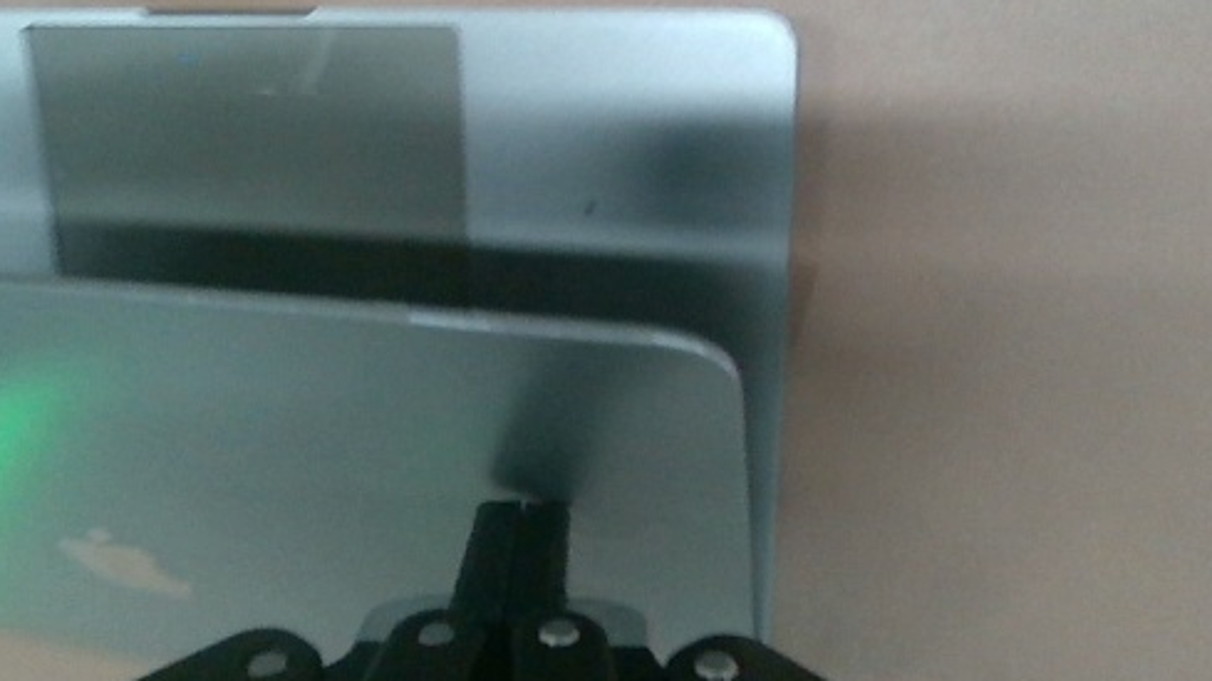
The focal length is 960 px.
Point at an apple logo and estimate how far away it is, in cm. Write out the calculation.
Pixel: (125, 565)
Edge pixels: (70, 537), (188, 596)
Apparent size = sqrt((188 - 70)^2 + (596 - 537)^2) = 132 px
Actual size: about 3.1 cm
Depth = focal length * actual size / apparent size = 960 * 3.1 / 132 = 22.5 cm
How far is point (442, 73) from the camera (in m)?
0.25
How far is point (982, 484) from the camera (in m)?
0.24
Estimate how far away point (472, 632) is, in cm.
11.8
